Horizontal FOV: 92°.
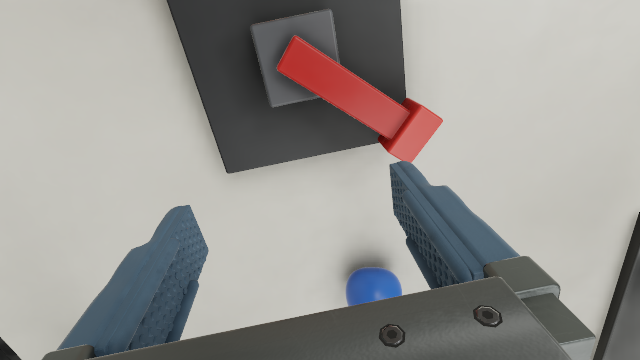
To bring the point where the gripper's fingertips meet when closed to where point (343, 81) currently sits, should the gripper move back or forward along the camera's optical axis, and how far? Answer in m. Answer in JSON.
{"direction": "forward", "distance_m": 0.033}

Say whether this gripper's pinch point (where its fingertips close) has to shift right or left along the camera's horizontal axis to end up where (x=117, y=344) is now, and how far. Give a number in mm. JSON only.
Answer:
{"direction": "left", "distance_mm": 41}

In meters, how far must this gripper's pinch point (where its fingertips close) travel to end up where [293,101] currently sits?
0.077

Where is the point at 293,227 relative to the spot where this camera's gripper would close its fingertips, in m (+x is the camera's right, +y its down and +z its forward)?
(-0.013, 0.030, 0.137)

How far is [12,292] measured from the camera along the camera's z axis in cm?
29.2

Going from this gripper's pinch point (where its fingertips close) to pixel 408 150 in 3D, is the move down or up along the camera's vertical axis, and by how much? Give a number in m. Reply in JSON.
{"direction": "up", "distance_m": 0.033}

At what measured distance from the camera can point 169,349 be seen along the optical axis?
6.3 centimetres

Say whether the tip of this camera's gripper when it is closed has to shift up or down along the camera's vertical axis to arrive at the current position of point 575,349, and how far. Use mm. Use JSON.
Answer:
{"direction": "down", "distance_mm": 19}

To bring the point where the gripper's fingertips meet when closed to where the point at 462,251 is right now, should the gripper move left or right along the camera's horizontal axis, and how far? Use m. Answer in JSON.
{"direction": "right", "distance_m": 0.052}

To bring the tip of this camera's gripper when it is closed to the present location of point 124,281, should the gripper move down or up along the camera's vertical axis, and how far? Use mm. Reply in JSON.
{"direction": "down", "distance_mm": 19}

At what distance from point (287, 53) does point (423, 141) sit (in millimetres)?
100

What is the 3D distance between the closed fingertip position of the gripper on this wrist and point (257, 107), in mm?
100

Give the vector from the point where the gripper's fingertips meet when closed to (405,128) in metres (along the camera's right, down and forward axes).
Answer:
(0.066, -0.046, 0.044)

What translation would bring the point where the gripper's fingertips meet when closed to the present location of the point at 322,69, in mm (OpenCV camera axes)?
(13, -79, 30)

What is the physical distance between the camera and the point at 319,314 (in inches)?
2.52

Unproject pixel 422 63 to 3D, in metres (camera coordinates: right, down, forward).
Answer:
(0.078, -0.089, 0.237)

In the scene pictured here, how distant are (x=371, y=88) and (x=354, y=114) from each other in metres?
0.018

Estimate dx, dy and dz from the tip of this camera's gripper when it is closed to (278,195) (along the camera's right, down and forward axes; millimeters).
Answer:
(-25, 0, 121)

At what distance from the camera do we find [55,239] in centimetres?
27.2

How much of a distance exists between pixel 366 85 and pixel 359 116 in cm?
1.9
